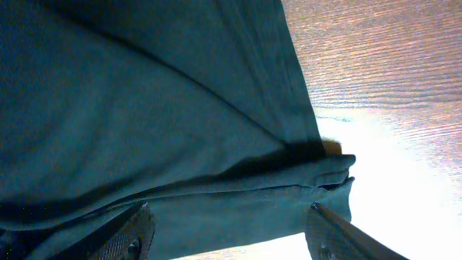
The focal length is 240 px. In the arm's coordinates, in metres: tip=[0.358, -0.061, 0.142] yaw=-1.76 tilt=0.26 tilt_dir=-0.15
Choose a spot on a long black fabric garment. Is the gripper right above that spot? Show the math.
Long black fabric garment: pixel (157, 115)
Going straight down, the gripper lands at: (231, 138)
Offset right in the image ≈ -0.074 m
Offset up in the image ≈ 0.025 m
Image right, in the arm's axes = (cos(yaw), sin(yaw)) = (cos(-1.76), sin(-1.76)) = (-0.188, -0.982)
Image up, in the arm's axes = (-sin(yaw), cos(yaw)) = (0.982, -0.188)
Move = offset right × image right + offset up × image up = -0.074 × (-0.188, -0.982) + 0.025 × (0.982, -0.188) = (0.038, 0.068) m
Goal = tip + move = (0.358, -0.061) + (0.038, 0.068) = (0.396, 0.007) m
Length of the move = √(0.038² + 0.068²) = 0.078 m
Lined up (within 0.02 m)? 0.078 ≥ 0.02, so no
